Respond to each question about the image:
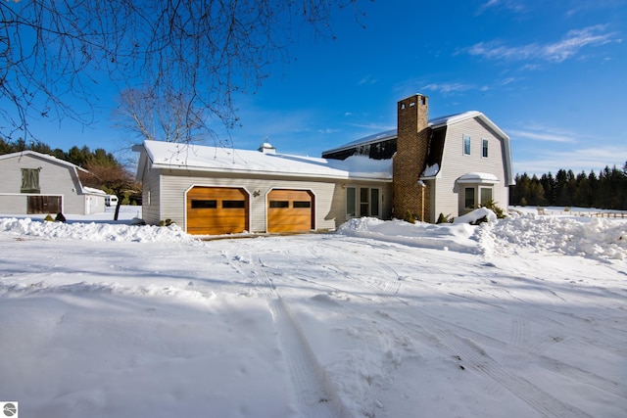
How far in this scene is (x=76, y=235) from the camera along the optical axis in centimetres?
946

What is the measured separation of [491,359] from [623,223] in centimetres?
986

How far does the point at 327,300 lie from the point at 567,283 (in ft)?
15.3

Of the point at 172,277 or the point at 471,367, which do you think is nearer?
the point at 471,367

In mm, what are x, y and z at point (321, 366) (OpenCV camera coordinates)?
(68, 1289, 2357)

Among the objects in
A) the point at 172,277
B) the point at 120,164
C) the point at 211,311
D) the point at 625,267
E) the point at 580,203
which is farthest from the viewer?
the point at 580,203

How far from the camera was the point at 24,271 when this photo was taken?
485 cm

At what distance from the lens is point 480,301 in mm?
4227

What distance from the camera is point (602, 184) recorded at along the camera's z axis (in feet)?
144

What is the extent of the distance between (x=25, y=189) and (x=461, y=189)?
30.6m

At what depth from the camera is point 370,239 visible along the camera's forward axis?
10789mm

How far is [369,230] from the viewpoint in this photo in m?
11.9

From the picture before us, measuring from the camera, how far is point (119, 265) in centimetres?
547

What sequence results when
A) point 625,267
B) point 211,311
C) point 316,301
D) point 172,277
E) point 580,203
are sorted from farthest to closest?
point 580,203, point 625,267, point 172,277, point 316,301, point 211,311

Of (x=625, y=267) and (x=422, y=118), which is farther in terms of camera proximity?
(x=422, y=118)

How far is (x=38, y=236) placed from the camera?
31.4ft

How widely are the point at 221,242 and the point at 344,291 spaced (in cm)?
666

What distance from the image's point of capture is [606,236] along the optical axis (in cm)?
834

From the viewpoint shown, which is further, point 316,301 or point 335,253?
point 335,253

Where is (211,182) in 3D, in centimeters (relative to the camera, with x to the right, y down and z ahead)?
(-409, -106, 1152)

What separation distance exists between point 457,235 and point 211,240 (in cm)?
846

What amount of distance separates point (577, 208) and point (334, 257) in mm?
55079

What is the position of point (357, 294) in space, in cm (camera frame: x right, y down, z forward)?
(65, 126, 428)
